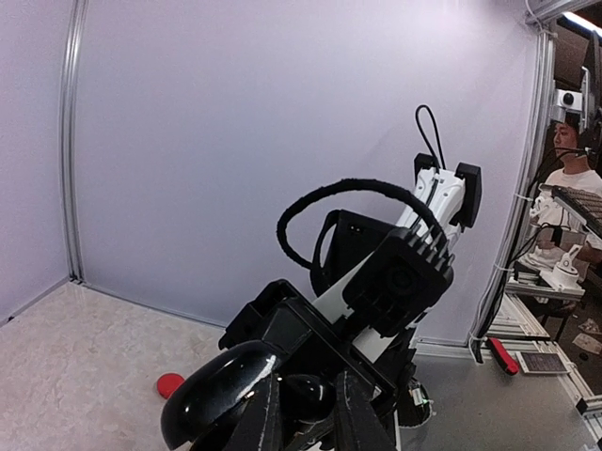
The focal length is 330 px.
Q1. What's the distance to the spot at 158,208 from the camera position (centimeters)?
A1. 68.4

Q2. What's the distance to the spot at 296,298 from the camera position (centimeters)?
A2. 18.6

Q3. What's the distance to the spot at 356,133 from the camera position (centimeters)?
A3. 58.6

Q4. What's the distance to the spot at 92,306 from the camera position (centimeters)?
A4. 63.2

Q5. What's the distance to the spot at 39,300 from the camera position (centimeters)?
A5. 59.8

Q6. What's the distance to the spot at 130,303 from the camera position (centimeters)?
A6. 67.7

